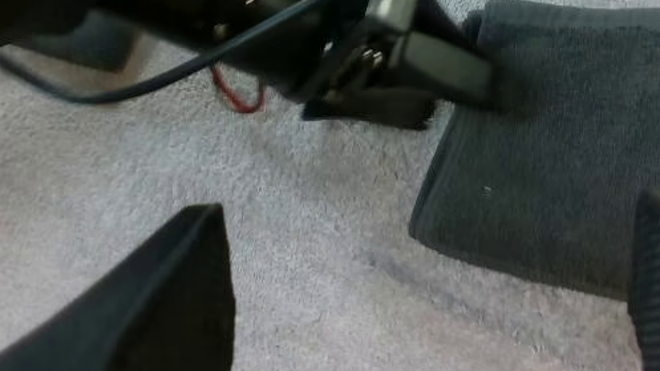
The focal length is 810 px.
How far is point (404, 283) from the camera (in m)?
0.413
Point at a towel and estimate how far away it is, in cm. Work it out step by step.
Pixel: (610, 136)
Edge pixels: (558, 286), (617, 9)
Size in pixels = sqrt((617 - 558)**2 + (286 - 9)**2) = 283 px
Real size ~ 15.1 cm
Distance = focal length * real size / size in pixels = 810 * 15.1 / 283 = 43.2 cm
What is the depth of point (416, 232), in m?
0.421
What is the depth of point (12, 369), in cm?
7.1
